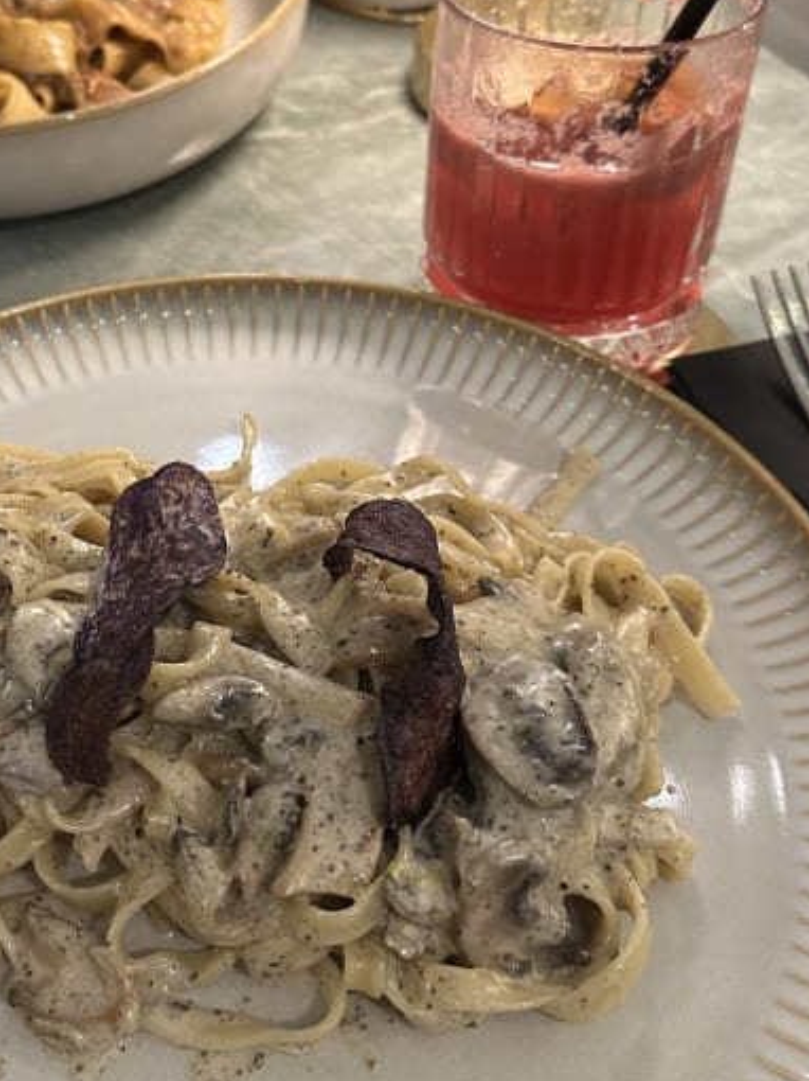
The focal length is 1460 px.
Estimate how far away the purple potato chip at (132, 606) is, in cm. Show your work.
Opposite edges: (191, 465), (81, 785)
Actual size ~ 7.7 cm
Size in the image = sqrt((191 - 81)**2 + (785 - 465)**2) = 338 px
Distance from the camera = focal length * actual size / size in the image = 1460 * 7.7 / 338 = 33.3 cm
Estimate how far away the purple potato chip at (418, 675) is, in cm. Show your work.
Opposite edges: (357, 505), (430, 809)
Actual size ~ 6.9 cm
Size in the image = sqrt((430 - 357)**2 + (809 - 505)**2) = 313 px
Distance from the camera = focal length * actual size / size in the image = 1460 * 6.9 / 313 = 32.2 cm
